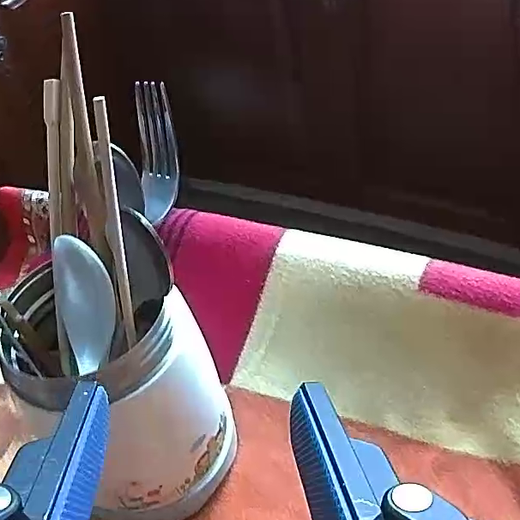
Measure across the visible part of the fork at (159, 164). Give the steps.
Real size ≈ 6.1 cm
Endpoints: (153, 83), (163, 218)
Apparent size = √((163 - 153)² + (218 - 83)²) = 135 px
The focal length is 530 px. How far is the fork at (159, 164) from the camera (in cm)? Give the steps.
Depth = focal length · real size / apparent size = 530 · 6.1 / 135 = 23.9 cm
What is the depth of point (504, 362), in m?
0.264
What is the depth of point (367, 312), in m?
0.305
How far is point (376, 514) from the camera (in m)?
0.074
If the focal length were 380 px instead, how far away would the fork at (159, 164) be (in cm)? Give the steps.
Depth = focal length · real size / apparent size = 380 · 6.1 / 135 = 17.2 cm
